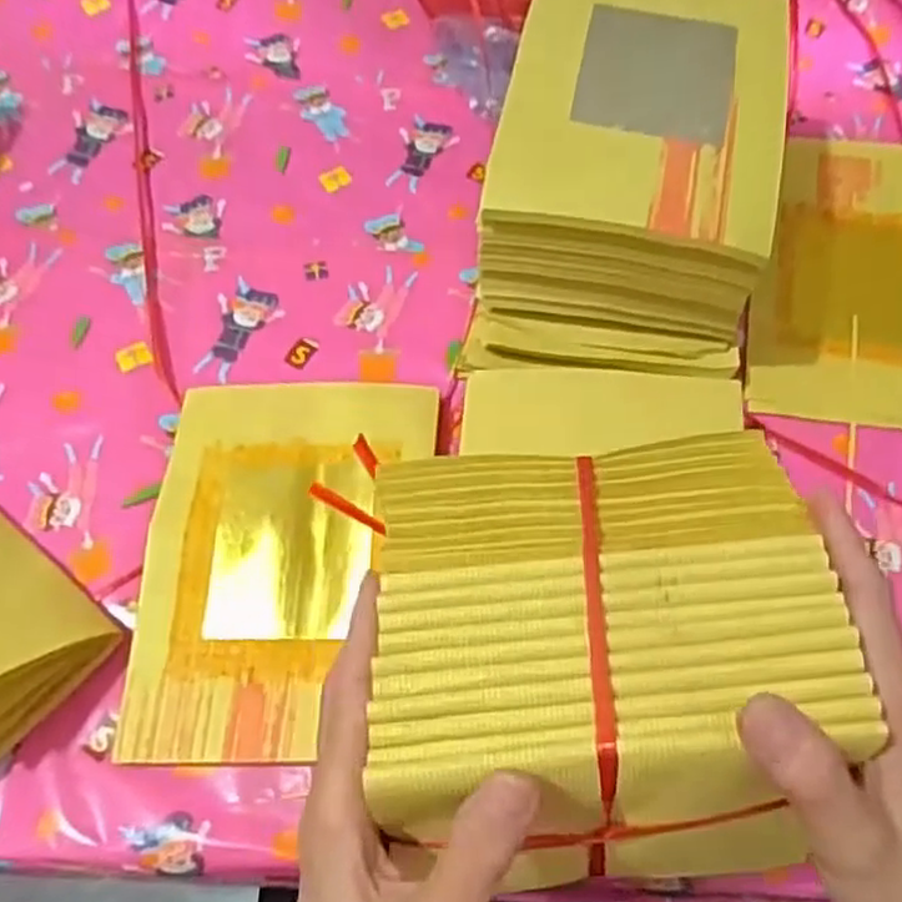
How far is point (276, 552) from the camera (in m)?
0.48
